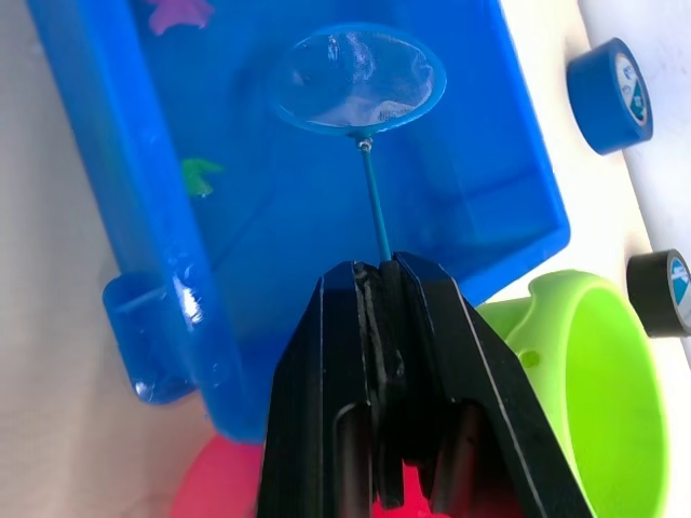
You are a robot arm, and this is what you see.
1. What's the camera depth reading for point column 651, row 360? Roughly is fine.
8 inches
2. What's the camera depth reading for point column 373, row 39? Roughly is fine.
7 inches
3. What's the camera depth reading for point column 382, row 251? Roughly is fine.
5 inches
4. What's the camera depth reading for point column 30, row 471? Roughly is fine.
5 inches
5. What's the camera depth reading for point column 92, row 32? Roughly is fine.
4 inches
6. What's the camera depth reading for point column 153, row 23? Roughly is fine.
7 inches
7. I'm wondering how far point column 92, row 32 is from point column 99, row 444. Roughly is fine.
5 inches
